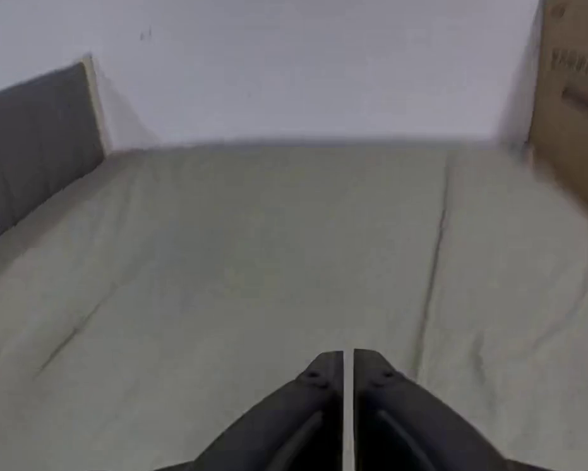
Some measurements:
Tell me the distance between pixel (x=540, y=105) and pixel (x=264, y=321). Measure in centimeters. Format: JSON
Answer: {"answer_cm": 101.8}
Find the depth of pixel (x=378, y=132). Measure in centimeters. Format: JSON
Answer: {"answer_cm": 107.6}
Pixel (x=559, y=4) and pixel (x=529, y=28): distance? Measure in centimeters. Format: JSON
Answer: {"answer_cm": 13.0}
What's the camera's distance to pixel (x=356, y=105)? Measure in centimeters. Format: JSON
Answer: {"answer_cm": 104.4}
Which of pixel (x=540, y=105) and pixel (x=264, y=321) is the camera farther from? Format: JSON
Answer: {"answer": "pixel (x=540, y=105)"}
Pixel (x=559, y=4): more than 150 centimeters from the lens or not? Format: JSON
Answer: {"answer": false}
Is distance camera to pixel (x=529, y=28) smaller than 30 centimeters? Format: JSON
Answer: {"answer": false}
Pixel (x=475, y=287) is how far from the camera? Measure in centimeters. Format: JSON
Answer: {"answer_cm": 48.5}
